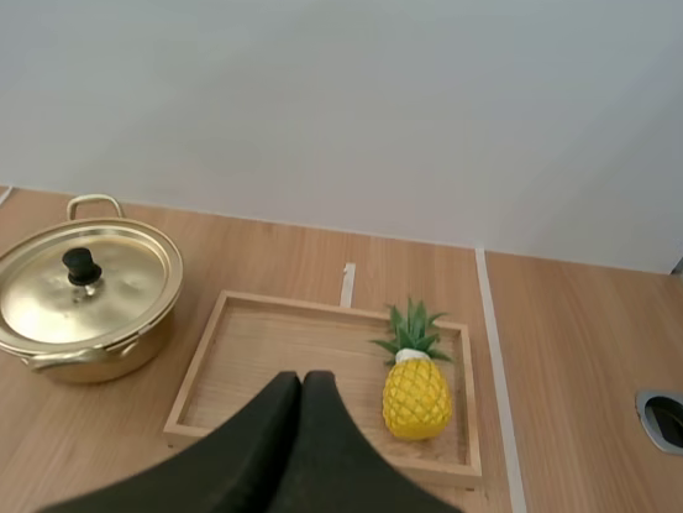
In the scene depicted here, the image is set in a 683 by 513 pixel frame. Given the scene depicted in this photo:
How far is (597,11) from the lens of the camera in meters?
0.414

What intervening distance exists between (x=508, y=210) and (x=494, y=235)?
0.134 ft

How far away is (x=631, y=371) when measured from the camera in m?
0.492

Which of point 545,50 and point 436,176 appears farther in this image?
point 436,176

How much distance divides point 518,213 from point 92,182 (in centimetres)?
53.5

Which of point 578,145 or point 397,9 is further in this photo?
point 578,145

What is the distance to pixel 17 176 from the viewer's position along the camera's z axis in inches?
24.54

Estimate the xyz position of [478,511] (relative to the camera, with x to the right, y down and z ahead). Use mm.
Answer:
(111, 207, 380)

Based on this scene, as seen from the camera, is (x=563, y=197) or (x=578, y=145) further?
(x=563, y=197)

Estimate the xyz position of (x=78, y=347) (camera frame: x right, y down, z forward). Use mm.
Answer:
(-203, 71, 373)

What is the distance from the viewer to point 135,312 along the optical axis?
16.34 inches

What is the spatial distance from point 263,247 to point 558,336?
35.8cm

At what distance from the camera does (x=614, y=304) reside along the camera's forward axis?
562mm

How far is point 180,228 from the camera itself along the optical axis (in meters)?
0.605

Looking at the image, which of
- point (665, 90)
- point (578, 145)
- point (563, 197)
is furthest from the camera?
point (563, 197)

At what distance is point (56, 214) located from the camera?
1.988 ft

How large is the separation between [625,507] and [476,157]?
363 millimetres

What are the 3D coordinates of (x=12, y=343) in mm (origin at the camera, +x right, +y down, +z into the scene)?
(-255, 67, 377)

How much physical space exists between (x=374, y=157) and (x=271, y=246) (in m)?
0.167

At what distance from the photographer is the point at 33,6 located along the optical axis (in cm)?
47.1

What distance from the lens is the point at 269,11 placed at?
447mm

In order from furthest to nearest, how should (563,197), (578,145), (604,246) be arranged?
(604,246) > (563,197) > (578,145)

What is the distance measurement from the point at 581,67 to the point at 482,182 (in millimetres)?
154
